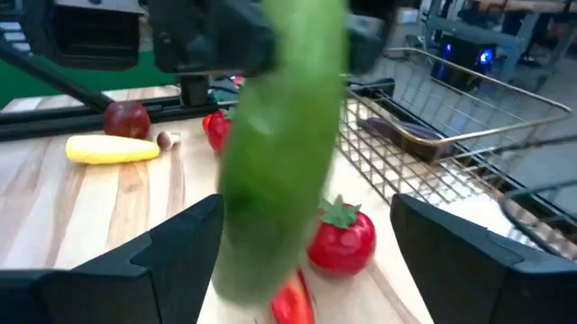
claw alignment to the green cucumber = left 0.5 inches; up 1.1 inches
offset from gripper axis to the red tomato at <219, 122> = left 4.3 inches; down 1.7 inches
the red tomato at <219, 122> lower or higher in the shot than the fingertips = higher
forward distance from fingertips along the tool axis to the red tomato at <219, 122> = 12.6 inches
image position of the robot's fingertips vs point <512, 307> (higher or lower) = higher
